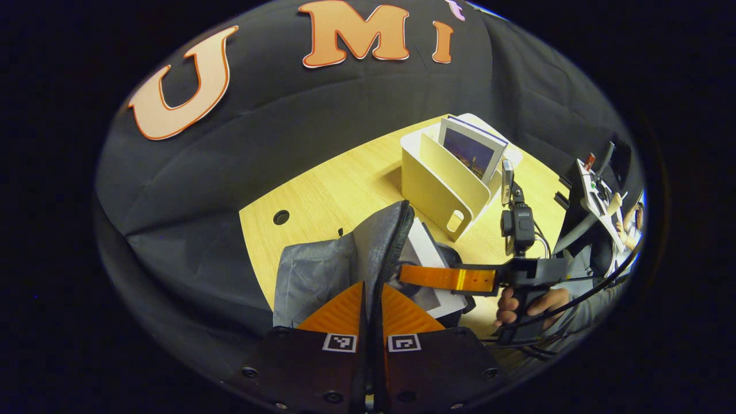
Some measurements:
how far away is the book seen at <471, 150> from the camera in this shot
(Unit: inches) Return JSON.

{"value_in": 13.8}

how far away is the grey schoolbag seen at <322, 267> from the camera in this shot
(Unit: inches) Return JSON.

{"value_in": 14.6}

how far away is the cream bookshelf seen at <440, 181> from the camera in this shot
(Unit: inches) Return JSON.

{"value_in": 13.5}

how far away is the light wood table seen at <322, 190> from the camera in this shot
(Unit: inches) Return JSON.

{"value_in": 22.5}

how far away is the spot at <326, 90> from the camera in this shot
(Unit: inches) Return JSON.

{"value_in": 16.0}

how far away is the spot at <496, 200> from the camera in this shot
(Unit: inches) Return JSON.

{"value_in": 18.8}

